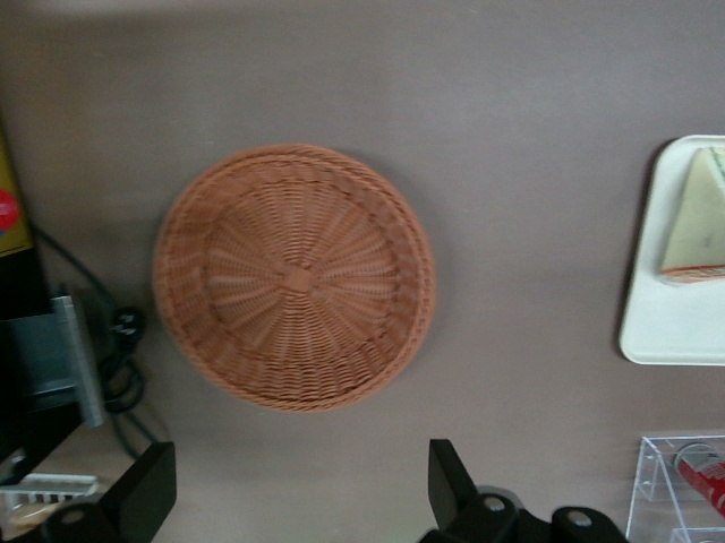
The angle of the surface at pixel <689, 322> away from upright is 89°.
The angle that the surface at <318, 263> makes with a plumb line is 89°.
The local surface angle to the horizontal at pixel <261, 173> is 57°.
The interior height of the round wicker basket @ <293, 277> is 4.3 centimeters.
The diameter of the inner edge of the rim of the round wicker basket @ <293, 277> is 27.6 centimeters.
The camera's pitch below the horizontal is 75°.
